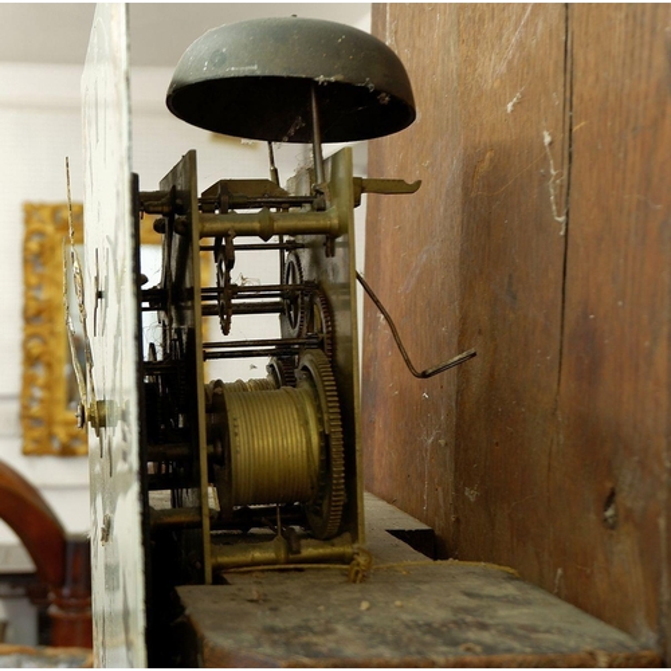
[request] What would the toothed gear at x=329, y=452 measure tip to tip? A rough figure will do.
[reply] 0.07 m
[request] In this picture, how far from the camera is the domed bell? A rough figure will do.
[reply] 0.65 m
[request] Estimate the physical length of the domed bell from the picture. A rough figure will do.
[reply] 0.10 m
